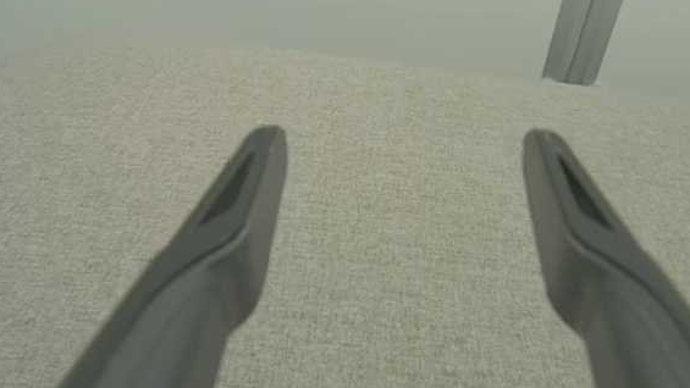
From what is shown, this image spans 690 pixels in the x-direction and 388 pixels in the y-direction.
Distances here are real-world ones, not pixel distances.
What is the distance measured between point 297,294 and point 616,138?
9.92 inches

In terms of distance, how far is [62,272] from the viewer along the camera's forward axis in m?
0.27

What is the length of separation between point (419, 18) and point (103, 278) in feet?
1.94

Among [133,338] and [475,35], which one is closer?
[133,338]

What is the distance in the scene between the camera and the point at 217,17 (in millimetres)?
793

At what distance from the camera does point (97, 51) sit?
462 millimetres

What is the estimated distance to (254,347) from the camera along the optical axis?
0.809 feet

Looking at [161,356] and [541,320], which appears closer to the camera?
[161,356]

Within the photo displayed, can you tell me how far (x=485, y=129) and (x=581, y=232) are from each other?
1.028 feet

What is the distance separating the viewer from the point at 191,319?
76 mm

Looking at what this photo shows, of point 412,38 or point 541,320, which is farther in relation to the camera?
point 412,38

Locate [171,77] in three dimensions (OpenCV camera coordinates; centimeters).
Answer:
(-12.2, -8.4, 42.4)

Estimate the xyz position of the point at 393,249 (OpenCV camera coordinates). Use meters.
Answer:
(0.024, 0.026, 0.291)

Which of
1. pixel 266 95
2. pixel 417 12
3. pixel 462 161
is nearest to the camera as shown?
pixel 462 161

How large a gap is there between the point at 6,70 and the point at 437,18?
1.662 ft

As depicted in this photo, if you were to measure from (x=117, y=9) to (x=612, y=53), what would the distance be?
0.67 meters

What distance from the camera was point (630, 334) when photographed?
0.07m

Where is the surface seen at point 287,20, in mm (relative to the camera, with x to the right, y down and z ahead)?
(-75, -234, 782)

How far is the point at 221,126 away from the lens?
1.215 feet

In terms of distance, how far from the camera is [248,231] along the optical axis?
8.6cm

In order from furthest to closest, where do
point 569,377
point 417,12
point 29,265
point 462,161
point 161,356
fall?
point 417,12 → point 462,161 → point 29,265 → point 569,377 → point 161,356

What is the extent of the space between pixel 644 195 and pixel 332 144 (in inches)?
7.27

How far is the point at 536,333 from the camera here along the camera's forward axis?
25.6 cm
